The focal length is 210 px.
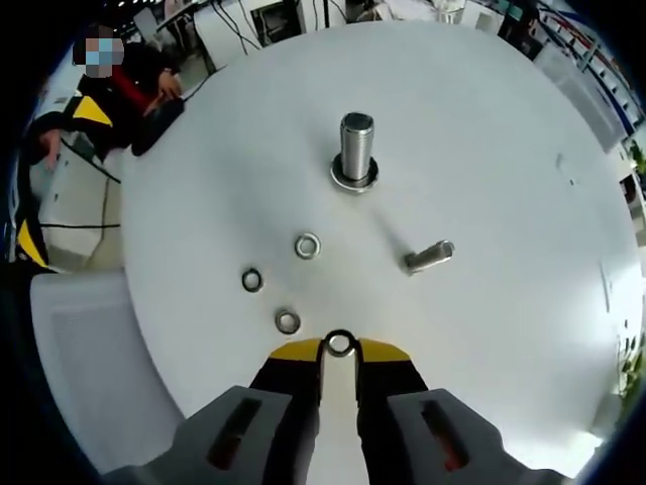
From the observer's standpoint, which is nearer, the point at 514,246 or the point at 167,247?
the point at 514,246

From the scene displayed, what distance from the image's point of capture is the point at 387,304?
0.14m

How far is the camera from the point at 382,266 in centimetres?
15.1

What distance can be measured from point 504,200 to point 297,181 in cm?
19.7

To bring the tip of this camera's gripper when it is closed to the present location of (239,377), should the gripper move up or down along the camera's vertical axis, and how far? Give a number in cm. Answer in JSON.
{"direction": "down", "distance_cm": 4.4}

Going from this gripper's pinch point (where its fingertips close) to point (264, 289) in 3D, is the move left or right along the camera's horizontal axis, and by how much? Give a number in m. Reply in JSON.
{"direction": "left", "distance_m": 0.053}

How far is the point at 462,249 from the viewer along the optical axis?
0.488ft

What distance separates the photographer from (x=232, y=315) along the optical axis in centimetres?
15.1

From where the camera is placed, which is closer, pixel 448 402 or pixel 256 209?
pixel 448 402

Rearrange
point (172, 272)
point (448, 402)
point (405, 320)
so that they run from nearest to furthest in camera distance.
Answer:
point (448, 402) < point (405, 320) < point (172, 272)

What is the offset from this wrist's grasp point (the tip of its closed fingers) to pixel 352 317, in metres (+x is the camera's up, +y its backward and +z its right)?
(0.012, -0.020, 0.011)

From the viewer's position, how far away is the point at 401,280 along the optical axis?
148 millimetres

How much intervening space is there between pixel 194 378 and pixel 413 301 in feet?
0.67

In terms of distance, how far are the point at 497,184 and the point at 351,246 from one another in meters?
0.16

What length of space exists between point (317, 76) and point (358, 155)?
7.05 inches

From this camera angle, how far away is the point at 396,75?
197 millimetres

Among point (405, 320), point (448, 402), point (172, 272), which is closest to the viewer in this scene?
point (448, 402)

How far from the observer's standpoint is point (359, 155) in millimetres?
121

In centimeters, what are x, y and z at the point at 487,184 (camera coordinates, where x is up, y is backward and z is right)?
(6.0, -15.9, 14.9)

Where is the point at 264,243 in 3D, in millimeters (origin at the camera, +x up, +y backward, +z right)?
(3, -161, -51)

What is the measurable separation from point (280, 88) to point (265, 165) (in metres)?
0.12

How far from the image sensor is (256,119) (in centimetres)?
19.2

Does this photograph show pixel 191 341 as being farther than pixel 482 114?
No

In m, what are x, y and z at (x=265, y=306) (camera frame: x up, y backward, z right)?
(-0.044, -0.151, -0.048)

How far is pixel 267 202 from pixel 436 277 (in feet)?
0.48

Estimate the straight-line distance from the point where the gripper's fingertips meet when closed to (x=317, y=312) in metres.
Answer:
0.03

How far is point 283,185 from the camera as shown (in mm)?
170
